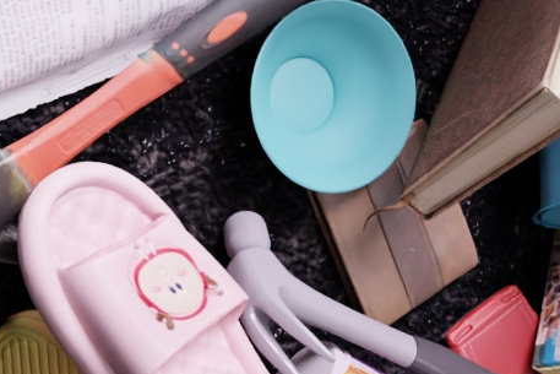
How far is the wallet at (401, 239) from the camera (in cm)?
76.9
